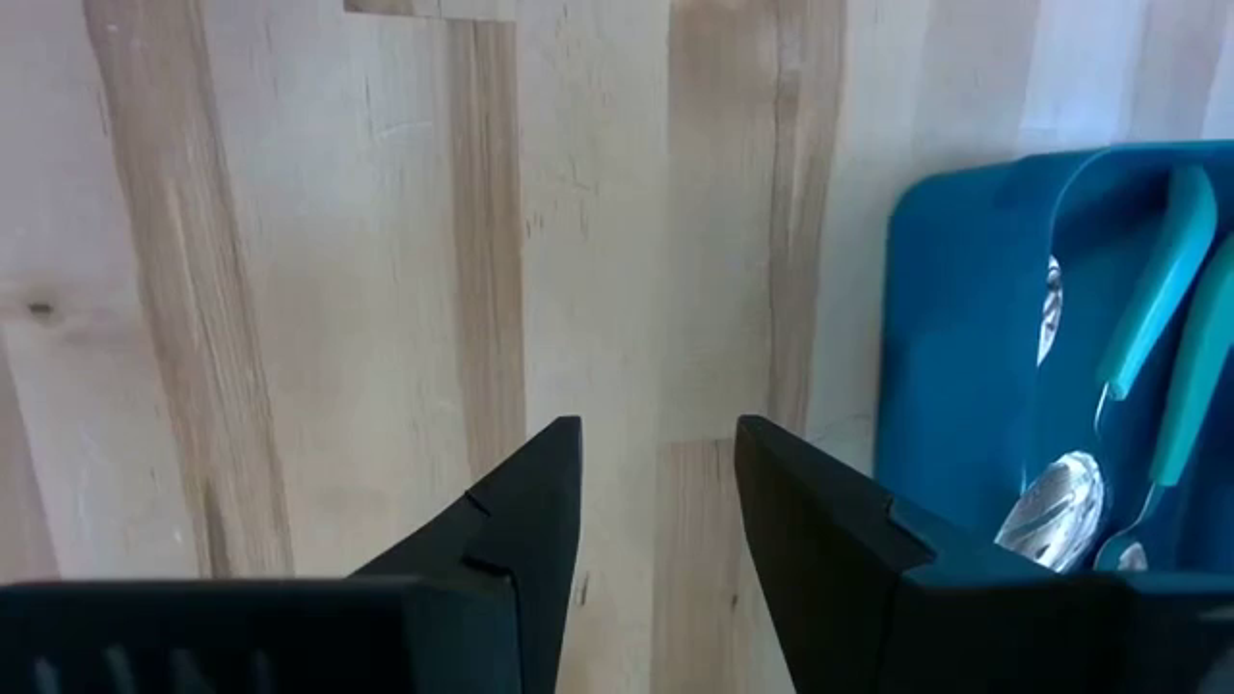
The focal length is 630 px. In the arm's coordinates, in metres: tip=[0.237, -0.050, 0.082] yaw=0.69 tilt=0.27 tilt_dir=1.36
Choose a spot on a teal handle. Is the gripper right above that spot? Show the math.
Teal handle: pixel (1188, 224)
Spot straight below the gripper: (586, 346)
Error right in the picture ≈ 0.212 m
Error up in the picture ≈ 0.039 m
Picture right, in the arm's axes = (cos(yaw), sin(yaw)) = (cos(0.69), sin(0.69)) = (0.771, 0.637)
Picture up, in the arm's axes = (-sin(yaw), cos(yaw)) = (-0.637, 0.771)
Move = error right * picture right + error up * picture up = 0.212 * (0.771, 0.637) + 0.039 * (-0.637, 0.771) = (0.139, 0.165) m
Goal = tip + move = (0.237, -0.050) + (0.139, 0.165) = (0.376, 0.115) m
Distance to move = sqrt(0.139^2 + 0.165^2) = 0.216 m
Lined up (within 0.02 m)? 0.216 >= 0.02, so no
